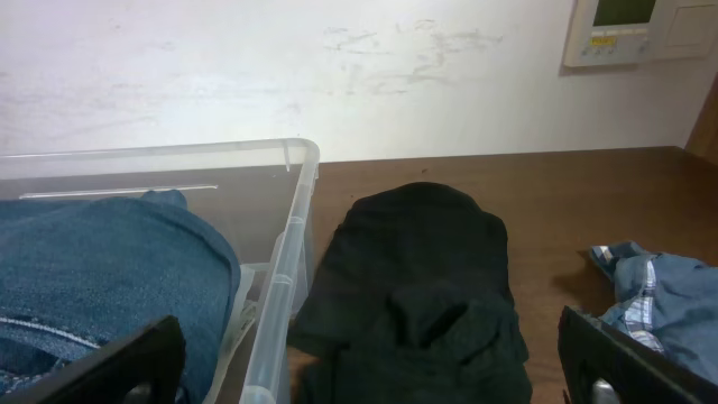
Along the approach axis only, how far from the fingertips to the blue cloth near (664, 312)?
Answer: 5.7 in
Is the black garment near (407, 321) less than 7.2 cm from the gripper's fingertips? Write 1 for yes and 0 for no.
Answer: 0
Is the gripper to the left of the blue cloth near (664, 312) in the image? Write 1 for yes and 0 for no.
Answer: 1
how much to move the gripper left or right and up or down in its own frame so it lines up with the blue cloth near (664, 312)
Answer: right by 9.2 in and down by 4.7 in
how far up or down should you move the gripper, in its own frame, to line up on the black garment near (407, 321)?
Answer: down by 4.3 in
